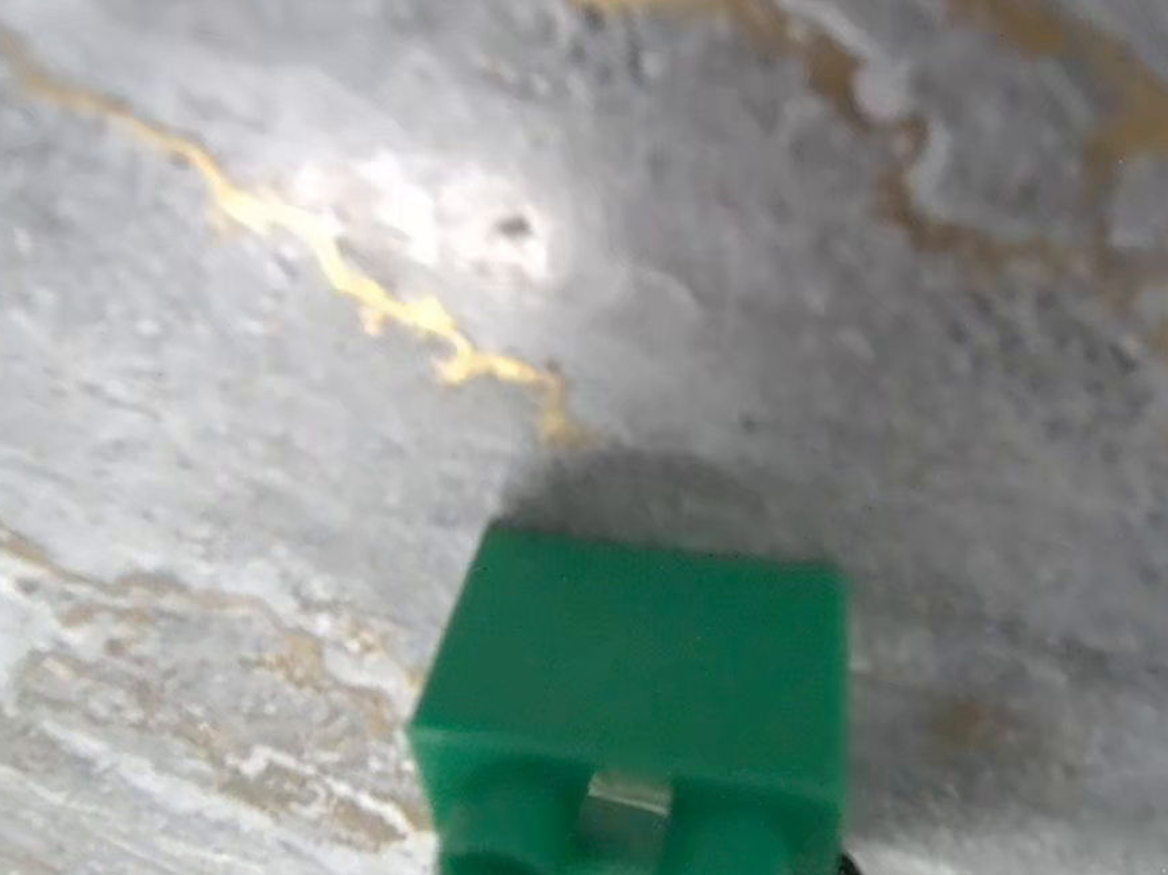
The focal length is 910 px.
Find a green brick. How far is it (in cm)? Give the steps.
Position in the image: (627, 732)
Opposite edges: (436, 823), (833, 870)
Size in the image = √((833 − 436)² + (870 − 823)²) = 400 px
Actual size ≈ 3.1 cm
Depth = focal length × actual size ÷ size in the image = 910 × 3.1 ÷ 400 = 7.1 cm
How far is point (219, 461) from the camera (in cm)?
8.0
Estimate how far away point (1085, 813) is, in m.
0.091
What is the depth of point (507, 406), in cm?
7.2
